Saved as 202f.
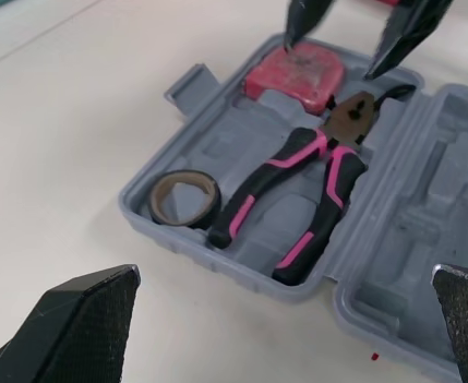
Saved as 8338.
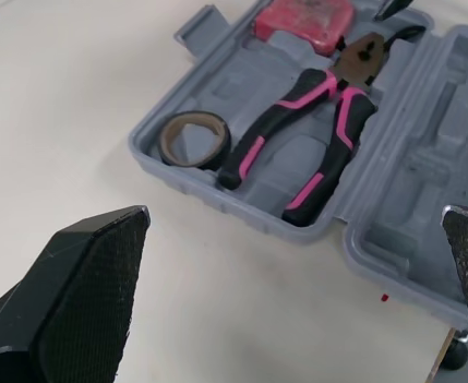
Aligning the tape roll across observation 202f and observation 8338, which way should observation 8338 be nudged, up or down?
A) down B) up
A
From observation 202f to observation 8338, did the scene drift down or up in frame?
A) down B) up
B
